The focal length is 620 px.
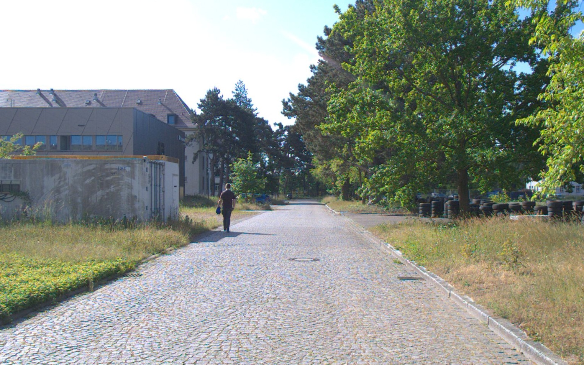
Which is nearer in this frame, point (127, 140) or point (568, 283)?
point (568, 283)

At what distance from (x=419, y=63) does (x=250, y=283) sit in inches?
575

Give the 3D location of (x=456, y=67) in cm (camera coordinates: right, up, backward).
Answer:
(573, 380, -2146)

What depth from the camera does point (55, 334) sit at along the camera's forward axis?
6.98 metres

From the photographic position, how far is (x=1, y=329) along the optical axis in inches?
286

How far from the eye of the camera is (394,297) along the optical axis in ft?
30.7

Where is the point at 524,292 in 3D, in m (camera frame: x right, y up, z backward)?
(2.64, -1.19, -6.96)

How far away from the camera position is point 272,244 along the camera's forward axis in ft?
60.4

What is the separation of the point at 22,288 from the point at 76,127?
2422 inches

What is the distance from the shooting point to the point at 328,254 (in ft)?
52.1

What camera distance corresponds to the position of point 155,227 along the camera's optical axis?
18.7m

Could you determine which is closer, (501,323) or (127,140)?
(501,323)

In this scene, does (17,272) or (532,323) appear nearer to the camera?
(532,323)

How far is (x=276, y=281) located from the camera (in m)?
11.0

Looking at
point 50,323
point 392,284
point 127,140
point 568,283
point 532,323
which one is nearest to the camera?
point 532,323

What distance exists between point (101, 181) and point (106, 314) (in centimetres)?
1436

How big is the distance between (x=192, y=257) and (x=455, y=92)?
13762 millimetres

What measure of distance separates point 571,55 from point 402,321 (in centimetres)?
425

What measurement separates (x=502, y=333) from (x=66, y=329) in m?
5.04

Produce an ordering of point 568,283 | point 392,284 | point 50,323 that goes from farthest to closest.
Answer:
1. point 392,284
2. point 568,283
3. point 50,323

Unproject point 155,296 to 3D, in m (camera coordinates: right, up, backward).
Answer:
(-2.07, -1.65, -9.38)

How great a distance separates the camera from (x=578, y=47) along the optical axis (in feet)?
27.4

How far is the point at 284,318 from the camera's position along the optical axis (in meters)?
7.67
